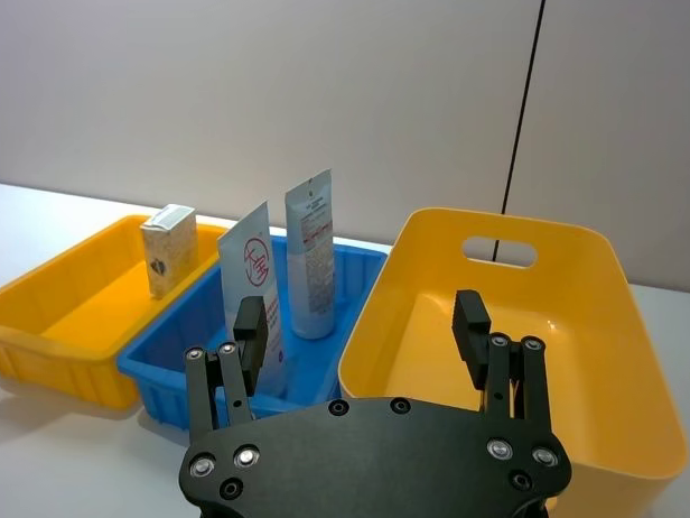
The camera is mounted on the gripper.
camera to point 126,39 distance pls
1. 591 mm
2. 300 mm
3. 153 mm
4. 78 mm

1

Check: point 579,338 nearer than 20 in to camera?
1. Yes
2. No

1

